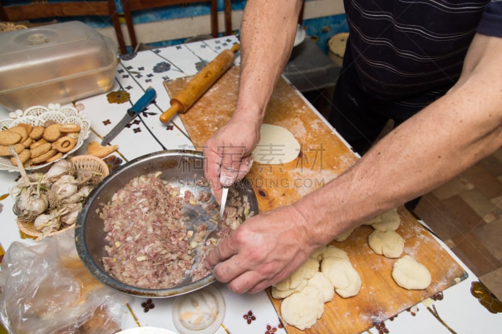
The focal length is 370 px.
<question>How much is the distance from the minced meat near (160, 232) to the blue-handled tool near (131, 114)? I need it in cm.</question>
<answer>32.1 cm</answer>
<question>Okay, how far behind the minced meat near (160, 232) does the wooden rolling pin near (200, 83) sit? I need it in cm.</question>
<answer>24.0 cm</answer>
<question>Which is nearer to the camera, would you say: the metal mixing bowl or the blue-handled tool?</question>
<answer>The metal mixing bowl</answer>
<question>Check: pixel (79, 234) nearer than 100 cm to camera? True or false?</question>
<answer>True</answer>
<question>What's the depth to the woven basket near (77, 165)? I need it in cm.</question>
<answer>69.3 cm</answer>
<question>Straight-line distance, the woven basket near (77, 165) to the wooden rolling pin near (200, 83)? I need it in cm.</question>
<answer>33.1 cm</answer>
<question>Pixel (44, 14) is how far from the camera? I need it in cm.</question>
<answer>118.1 cm</answer>
